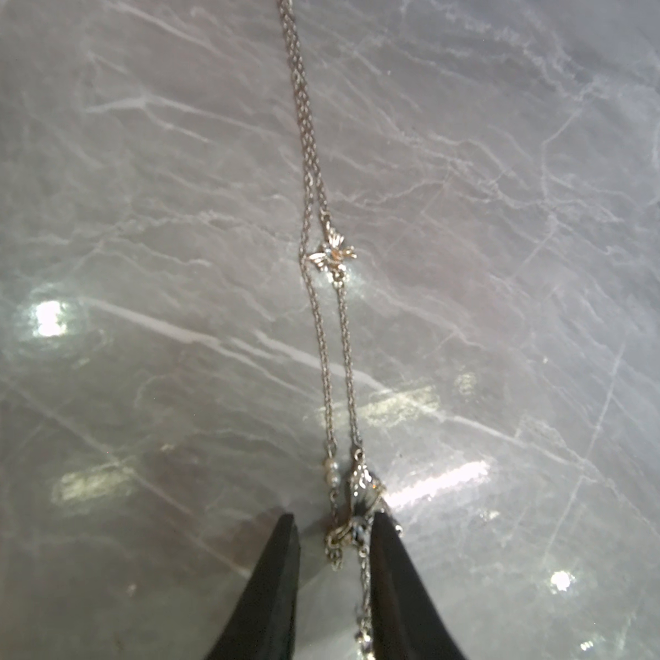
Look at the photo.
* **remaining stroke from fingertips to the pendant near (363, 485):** 0.4 in
